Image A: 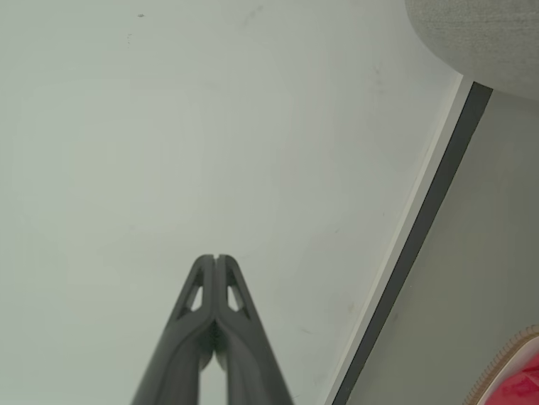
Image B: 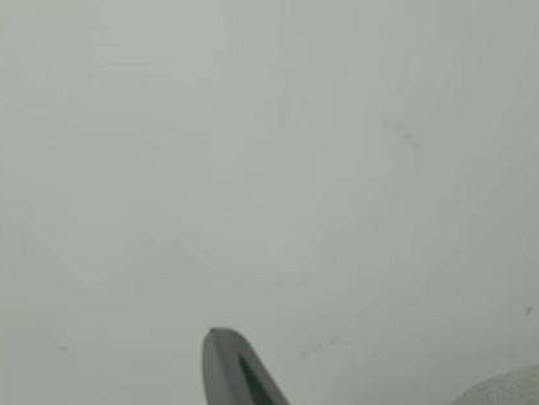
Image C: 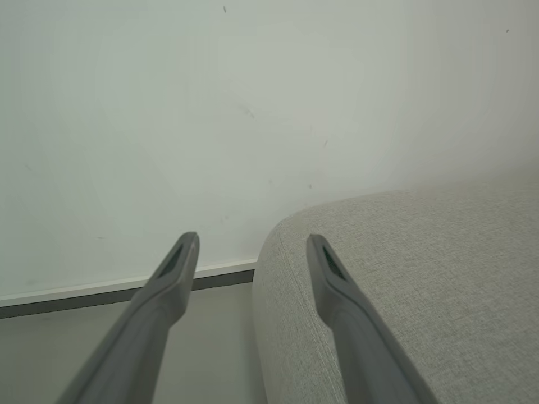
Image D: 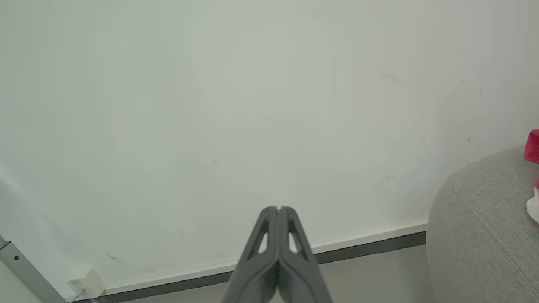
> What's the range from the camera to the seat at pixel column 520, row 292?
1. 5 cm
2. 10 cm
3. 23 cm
3.
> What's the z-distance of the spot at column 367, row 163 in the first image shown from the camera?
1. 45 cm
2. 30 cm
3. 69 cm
3.
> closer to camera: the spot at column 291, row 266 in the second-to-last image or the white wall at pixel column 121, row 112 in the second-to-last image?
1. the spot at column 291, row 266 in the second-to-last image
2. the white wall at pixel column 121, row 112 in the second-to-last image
1.
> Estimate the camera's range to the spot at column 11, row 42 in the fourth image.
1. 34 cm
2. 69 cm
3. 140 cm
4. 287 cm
2.
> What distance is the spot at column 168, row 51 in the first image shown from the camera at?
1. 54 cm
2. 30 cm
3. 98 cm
1.
